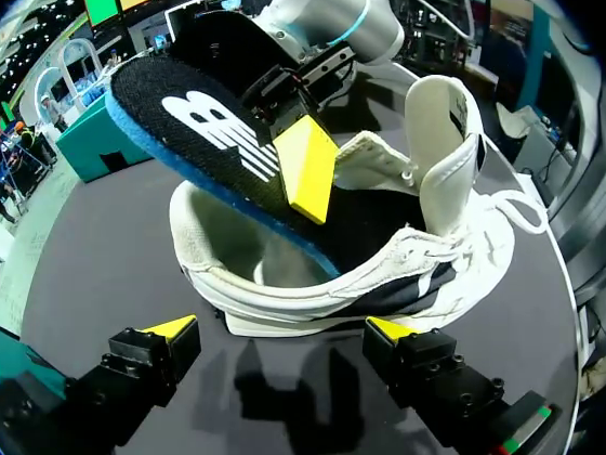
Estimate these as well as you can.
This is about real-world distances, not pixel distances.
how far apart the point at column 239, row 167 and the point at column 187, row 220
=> 5 centimeters
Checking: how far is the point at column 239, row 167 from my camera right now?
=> 7 centimeters
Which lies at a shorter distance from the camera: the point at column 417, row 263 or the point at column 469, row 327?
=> The point at column 417, row 263
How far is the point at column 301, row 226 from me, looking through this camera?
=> 8 centimeters
